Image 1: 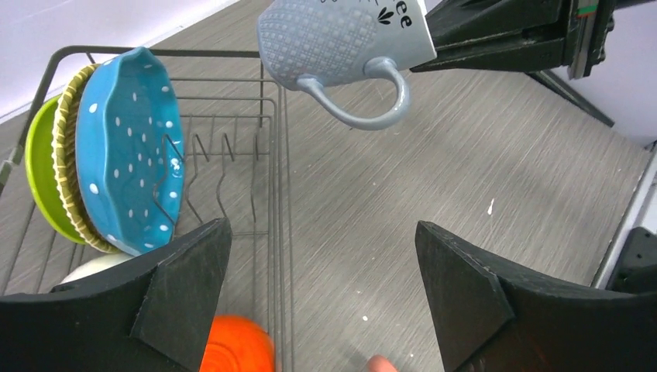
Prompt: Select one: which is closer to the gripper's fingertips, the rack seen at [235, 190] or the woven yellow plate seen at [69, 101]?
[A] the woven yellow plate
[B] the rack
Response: A

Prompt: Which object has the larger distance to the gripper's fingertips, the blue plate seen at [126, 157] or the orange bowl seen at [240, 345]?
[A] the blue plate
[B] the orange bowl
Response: A

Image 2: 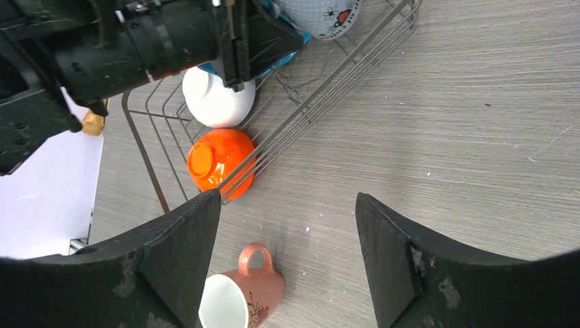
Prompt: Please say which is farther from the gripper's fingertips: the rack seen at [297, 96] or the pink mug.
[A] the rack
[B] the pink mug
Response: A

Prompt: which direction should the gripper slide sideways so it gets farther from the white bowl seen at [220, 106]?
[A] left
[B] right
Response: B

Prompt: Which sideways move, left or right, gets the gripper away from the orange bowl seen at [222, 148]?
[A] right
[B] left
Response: A

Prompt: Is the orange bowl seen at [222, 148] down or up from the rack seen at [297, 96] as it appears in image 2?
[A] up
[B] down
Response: B

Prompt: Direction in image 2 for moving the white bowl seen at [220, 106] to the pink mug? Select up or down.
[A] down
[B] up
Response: A

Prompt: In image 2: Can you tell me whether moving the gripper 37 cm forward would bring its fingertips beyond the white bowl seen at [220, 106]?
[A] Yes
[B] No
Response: A

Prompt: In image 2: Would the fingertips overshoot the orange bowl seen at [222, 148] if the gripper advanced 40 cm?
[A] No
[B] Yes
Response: B

